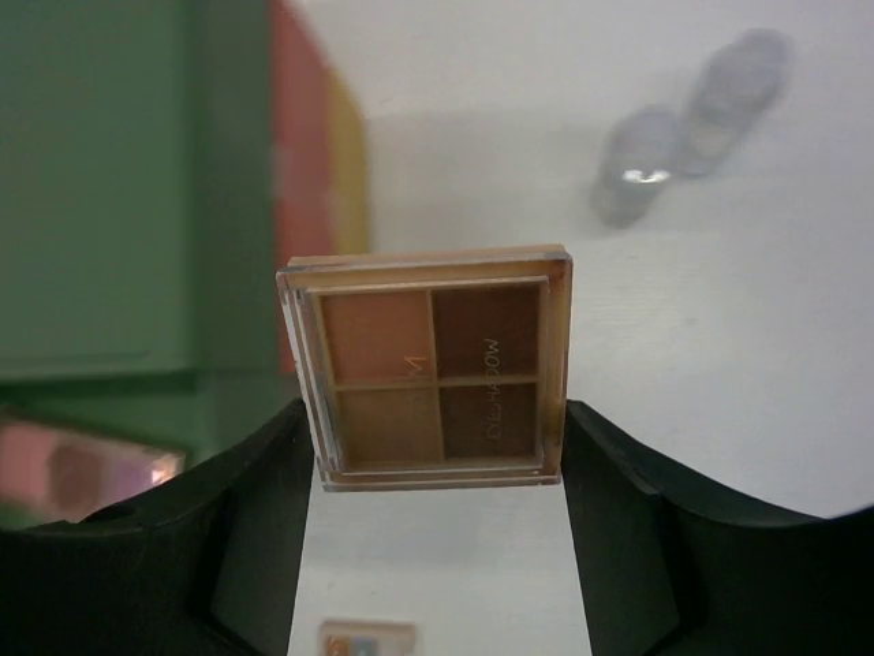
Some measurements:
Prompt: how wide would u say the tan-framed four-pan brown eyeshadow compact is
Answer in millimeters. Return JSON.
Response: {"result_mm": 63}

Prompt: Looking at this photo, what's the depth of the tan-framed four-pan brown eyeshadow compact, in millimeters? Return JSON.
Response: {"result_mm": 121}

